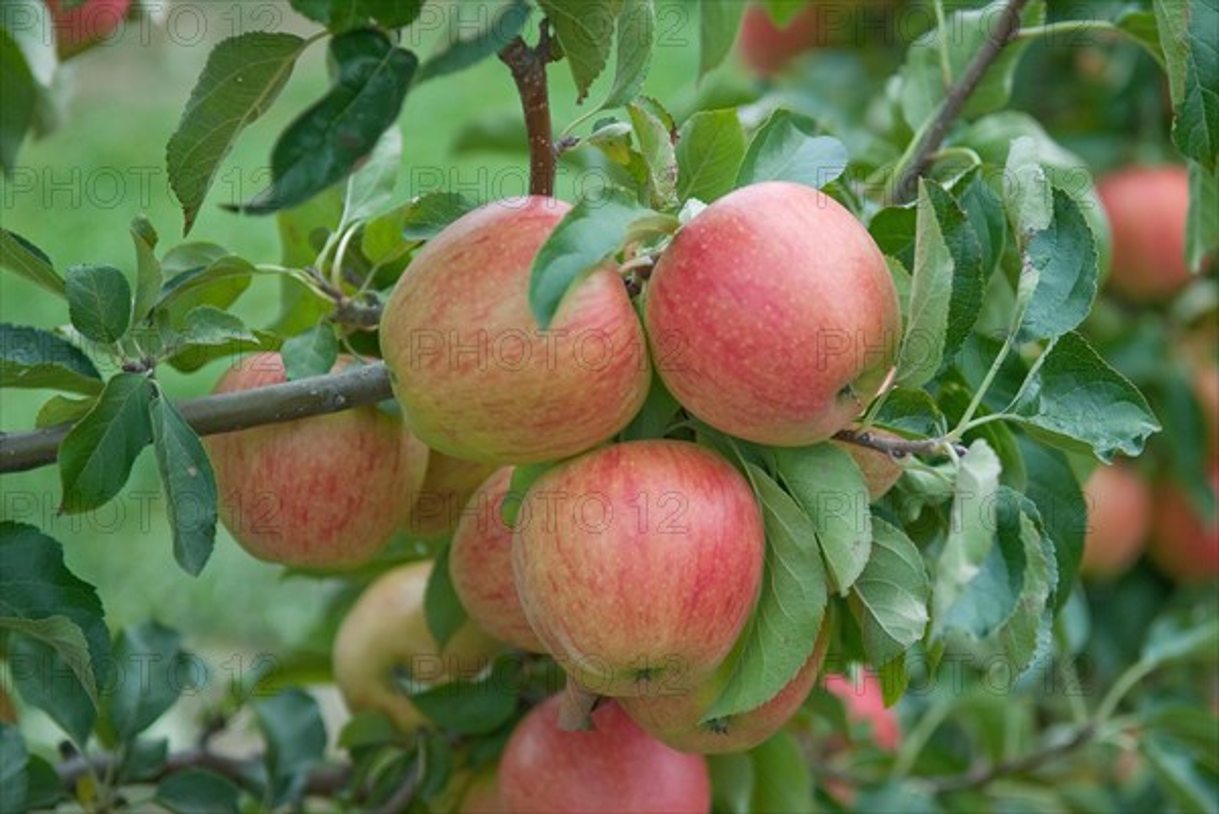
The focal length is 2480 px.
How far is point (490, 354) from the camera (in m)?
0.702
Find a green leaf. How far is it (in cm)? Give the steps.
Position in the image: (777, 605)
Opposite edges: (758, 705), (795, 502)
Apparent span = √((795 − 758)² + (705 − 502)²) = 206 px
Real span ≈ 6.1 cm
Depth = focal length × real span ÷ apparent span = 2480 × 6.1 ÷ 206 = 73.4 cm
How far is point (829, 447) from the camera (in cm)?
73.3
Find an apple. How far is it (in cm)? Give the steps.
Position in the image: (504, 346)
Opposite edges: (413, 260), (614, 433)
Apparent span = √((614 − 413)² + (433 − 260)²) = 265 px
Real span ≈ 7.6 cm
Depth = focal length × real span ÷ apparent span = 2480 × 7.6 ÷ 265 = 71.1 cm
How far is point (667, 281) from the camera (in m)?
0.706
